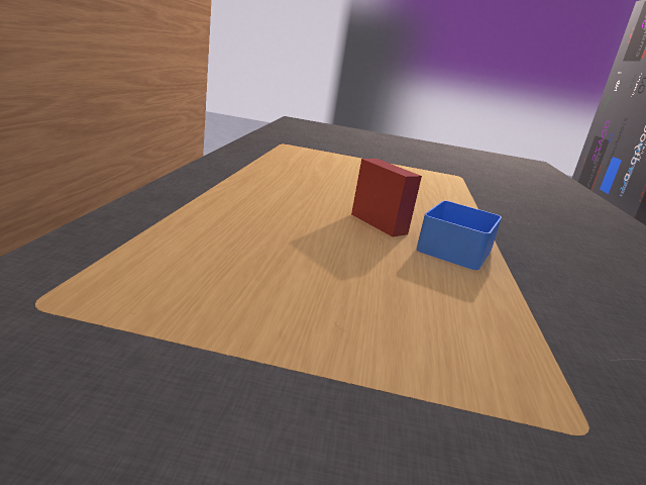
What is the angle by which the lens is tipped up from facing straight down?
68 degrees
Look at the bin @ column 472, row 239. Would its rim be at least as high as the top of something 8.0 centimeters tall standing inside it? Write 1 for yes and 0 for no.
0
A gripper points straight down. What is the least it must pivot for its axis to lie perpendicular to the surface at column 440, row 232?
90 degrees
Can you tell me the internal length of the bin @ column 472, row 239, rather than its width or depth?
7.9 centimeters
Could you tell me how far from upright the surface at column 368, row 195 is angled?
0 degrees
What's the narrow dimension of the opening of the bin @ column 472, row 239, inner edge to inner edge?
6.4 centimeters
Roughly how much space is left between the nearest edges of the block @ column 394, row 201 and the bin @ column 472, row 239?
2.1 centimeters
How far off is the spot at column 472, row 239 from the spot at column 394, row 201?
9.7 centimeters
